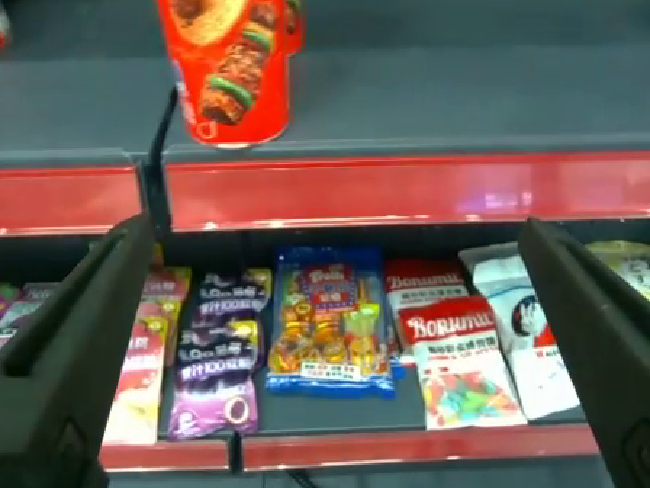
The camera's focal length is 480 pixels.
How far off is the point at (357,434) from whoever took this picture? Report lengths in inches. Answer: 22.1 in
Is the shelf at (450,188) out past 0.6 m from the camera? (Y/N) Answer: N
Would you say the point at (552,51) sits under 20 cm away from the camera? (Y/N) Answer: N
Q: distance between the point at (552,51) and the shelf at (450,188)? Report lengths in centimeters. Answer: 18.8 cm
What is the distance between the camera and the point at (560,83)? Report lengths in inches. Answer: 13.4 in
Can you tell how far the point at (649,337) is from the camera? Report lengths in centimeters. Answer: 8.8 cm
